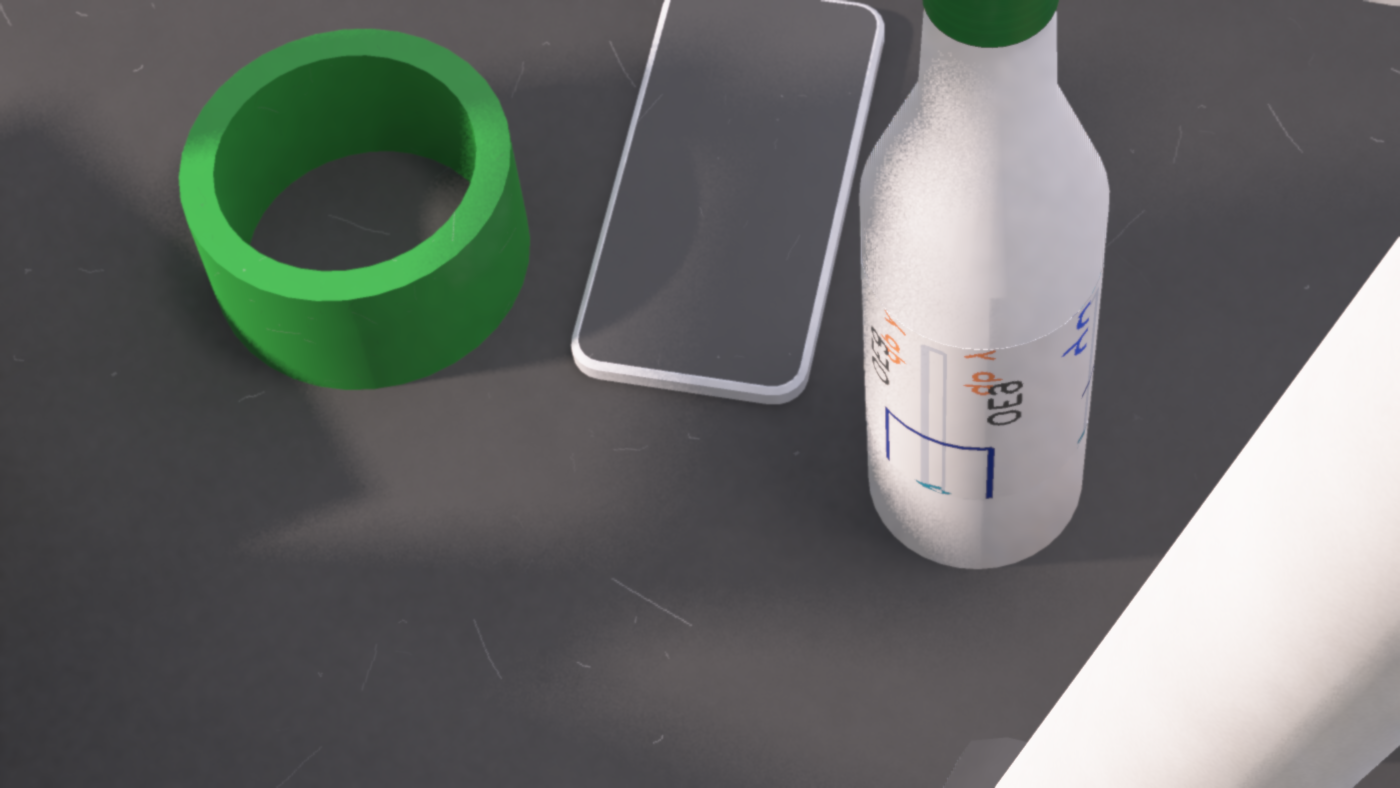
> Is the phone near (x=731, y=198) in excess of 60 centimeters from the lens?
Yes.
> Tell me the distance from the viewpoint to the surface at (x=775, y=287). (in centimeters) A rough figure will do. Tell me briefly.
Estimated at 84 centimeters.
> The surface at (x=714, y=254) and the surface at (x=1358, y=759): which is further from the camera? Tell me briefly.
The farther one is the surface at (x=714, y=254).
